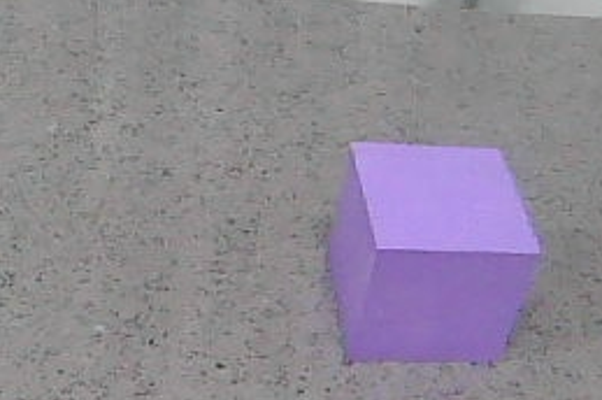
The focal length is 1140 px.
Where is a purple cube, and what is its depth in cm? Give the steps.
Pixel: (433, 250)
Endpoints: (433, 358), (437, 146)
Apparent span = sqrt((437 - 433)^2 + (358 - 146)^2) = 212 px
Physical span ≈ 8.1 cm
Distance from the camera = focal length * physical span / apparent span = 1140 * 8.1 / 212 = 43.6 cm
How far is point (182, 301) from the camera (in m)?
0.45
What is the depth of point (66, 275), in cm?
45.3
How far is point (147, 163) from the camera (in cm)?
51.0
